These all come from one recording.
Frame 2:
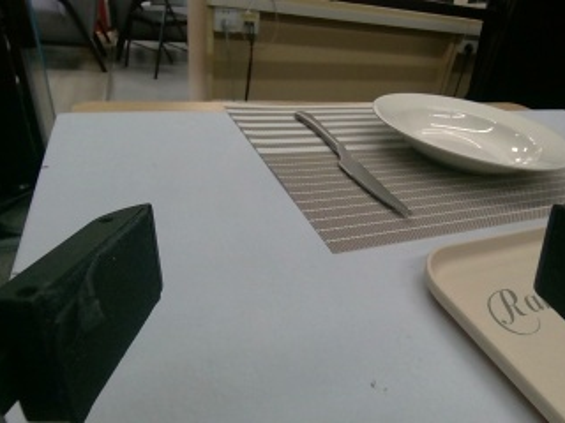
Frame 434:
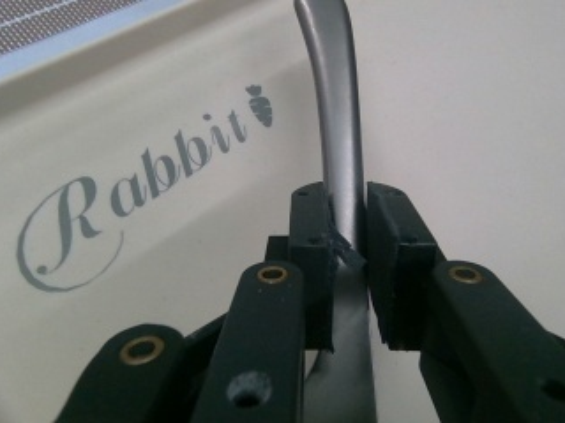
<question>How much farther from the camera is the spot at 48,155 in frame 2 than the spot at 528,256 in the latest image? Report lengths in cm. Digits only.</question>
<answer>16.9</answer>
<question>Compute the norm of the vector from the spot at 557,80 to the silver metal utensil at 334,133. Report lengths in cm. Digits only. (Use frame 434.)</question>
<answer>16.9</answer>
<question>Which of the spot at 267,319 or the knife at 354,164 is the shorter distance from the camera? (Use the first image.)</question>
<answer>spot at 267,319</answer>
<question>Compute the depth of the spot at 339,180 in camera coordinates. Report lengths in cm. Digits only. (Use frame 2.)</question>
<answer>33.5</answer>
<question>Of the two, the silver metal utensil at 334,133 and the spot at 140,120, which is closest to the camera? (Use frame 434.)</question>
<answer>silver metal utensil at 334,133</answer>
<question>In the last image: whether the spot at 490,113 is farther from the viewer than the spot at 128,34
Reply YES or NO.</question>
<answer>YES</answer>
